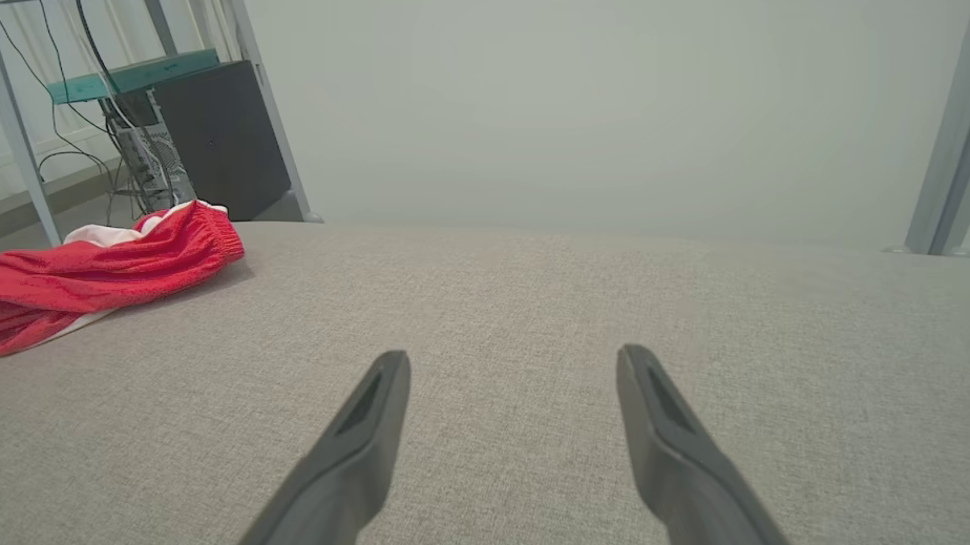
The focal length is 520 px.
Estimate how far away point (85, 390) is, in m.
0.337
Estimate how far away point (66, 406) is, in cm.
32.5
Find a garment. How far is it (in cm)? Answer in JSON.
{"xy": [57, 283], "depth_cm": 39.8}
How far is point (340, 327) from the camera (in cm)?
36.1
